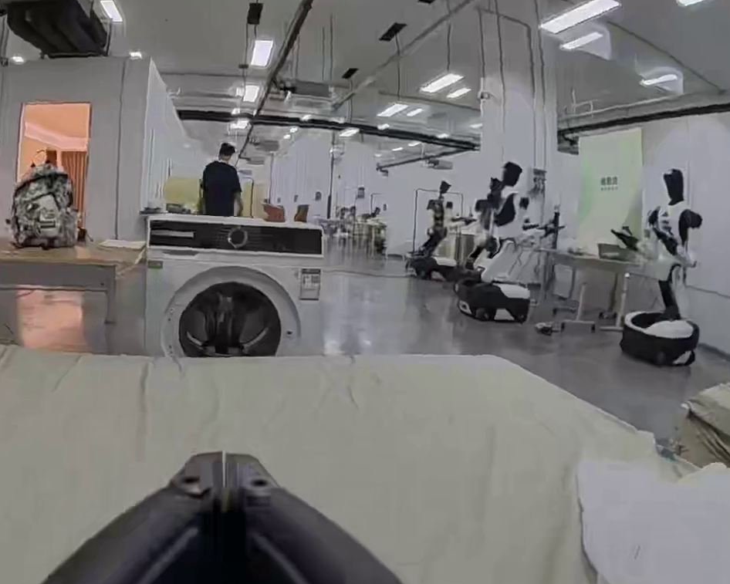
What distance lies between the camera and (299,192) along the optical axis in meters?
7.33

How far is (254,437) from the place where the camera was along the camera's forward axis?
1.922 ft

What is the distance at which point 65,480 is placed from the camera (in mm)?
386

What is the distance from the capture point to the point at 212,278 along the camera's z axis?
134.1 centimetres

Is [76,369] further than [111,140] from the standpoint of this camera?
No

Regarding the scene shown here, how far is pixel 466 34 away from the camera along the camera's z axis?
7069 millimetres

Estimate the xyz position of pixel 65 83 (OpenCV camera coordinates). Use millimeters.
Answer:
(-4106, -3057, 4740)

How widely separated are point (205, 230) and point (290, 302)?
14.58 inches

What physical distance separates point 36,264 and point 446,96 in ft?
26.26

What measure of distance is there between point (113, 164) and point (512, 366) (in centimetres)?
600.4

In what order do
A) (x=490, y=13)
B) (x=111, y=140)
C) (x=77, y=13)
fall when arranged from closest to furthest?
(x=77, y=13)
(x=111, y=140)
(x=490, y=13)

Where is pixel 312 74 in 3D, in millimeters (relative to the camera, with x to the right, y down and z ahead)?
(-808, -4125, 7700)

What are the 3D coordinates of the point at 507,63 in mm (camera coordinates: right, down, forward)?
(2445, -3407, 6202)

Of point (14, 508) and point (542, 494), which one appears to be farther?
point (542, 494)

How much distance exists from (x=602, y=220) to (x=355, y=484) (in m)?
5.16

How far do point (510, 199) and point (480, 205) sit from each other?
3.677 ft

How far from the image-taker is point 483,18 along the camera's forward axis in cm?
631.7

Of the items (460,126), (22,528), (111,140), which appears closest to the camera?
(22,528)

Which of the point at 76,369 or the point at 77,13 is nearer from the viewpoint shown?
the point at 76,369

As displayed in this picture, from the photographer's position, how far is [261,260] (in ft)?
4.53

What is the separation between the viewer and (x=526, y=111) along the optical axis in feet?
20.79

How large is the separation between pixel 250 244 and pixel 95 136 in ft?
17.73

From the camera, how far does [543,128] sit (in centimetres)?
639.8
